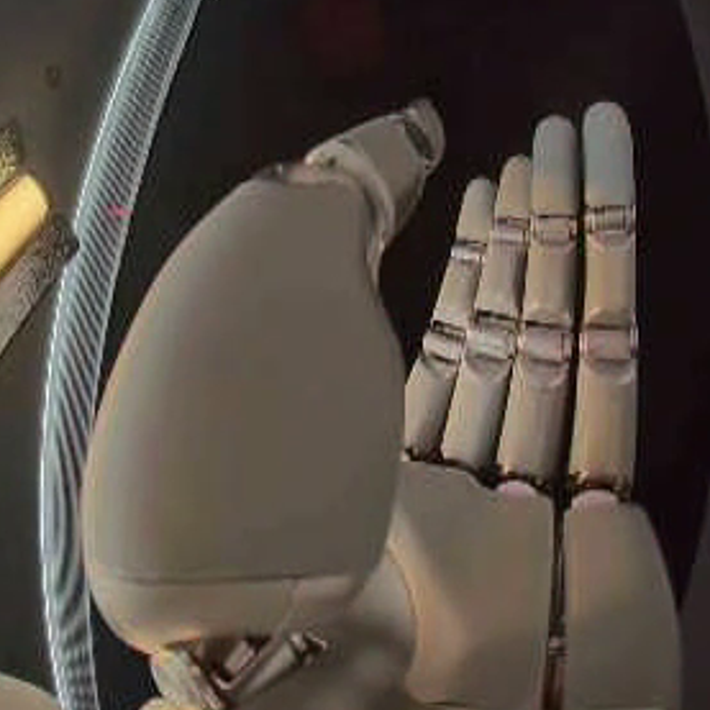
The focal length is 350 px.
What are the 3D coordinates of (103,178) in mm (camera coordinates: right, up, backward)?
(-1017, 507, -1101)

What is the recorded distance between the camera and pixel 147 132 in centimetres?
119.0

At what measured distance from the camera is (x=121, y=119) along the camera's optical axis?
110.6 centimetres

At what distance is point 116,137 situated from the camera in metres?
1.107

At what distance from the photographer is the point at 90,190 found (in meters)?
1.076

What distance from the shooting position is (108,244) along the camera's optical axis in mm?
1160

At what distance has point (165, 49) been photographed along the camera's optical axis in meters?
1.165

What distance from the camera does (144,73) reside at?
112.7 cm

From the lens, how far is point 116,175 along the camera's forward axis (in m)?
1.137

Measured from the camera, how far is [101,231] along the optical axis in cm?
113.1
